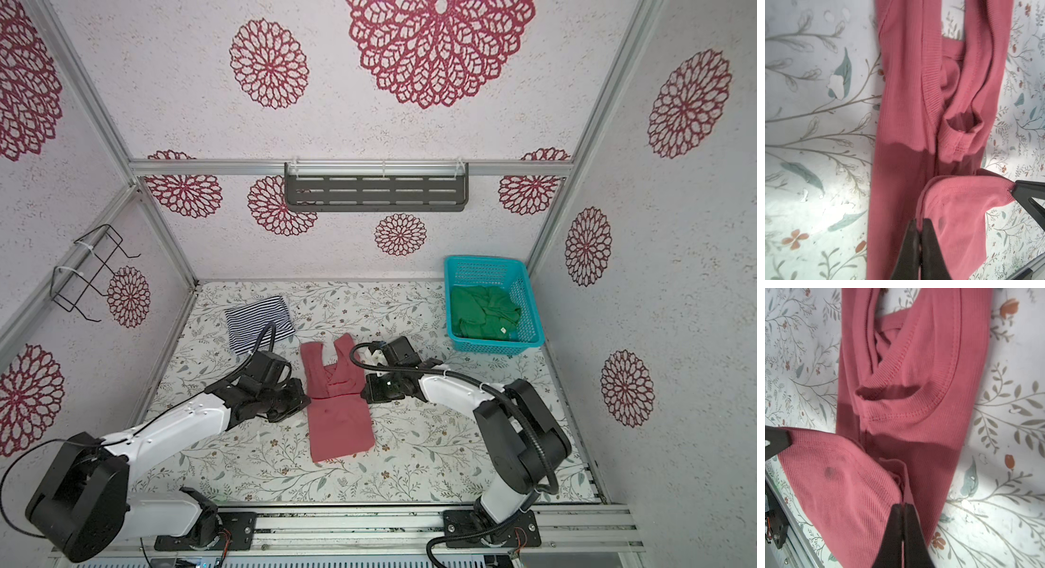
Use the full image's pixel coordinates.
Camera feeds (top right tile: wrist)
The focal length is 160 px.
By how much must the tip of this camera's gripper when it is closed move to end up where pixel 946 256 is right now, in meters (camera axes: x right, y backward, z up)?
(0.036, -0.074, -0.068)

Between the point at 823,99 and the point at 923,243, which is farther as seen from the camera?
the point at 823,99

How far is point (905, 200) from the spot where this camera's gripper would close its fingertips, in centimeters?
5.3

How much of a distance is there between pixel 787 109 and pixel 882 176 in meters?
0.080

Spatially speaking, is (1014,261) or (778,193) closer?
(778,193)

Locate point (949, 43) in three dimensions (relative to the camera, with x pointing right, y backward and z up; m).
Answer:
(0.044, -0.153, 0.091)

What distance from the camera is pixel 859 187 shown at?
143 millimetres

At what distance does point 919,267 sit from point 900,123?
93 mm

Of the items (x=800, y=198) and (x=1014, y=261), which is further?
(x=1014, y=261)

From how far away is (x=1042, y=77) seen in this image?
27.1cm

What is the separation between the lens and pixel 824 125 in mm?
123

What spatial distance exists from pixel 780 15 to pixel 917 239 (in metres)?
0.143

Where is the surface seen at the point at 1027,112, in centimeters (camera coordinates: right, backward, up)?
(22.6, -26.5, 4.8)

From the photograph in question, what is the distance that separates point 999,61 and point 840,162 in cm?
19.2

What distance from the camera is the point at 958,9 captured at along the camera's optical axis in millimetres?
157

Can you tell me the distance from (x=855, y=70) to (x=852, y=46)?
0.051ft

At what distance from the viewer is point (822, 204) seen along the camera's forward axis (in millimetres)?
132

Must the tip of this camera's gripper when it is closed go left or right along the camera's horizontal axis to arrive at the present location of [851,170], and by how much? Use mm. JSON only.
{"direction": "left", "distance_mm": 53}

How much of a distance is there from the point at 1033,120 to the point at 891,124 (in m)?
0.301

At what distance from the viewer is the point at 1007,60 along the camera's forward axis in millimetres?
211

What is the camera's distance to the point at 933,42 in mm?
129

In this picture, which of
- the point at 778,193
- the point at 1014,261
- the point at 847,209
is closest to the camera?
the point at 778,193

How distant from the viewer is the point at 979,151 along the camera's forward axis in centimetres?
18.7

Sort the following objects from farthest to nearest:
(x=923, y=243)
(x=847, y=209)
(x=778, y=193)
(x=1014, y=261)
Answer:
(x=1014, y=261) > (x=847, y=209) > (x=778, y=193) > (x=923, y=243)

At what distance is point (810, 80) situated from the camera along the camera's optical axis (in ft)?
0.377

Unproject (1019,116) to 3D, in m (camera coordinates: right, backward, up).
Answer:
(0.200, -0.253, 0.039)

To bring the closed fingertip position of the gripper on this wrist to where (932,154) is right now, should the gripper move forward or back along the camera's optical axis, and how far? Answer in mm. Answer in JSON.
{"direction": "forward", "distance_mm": 54}
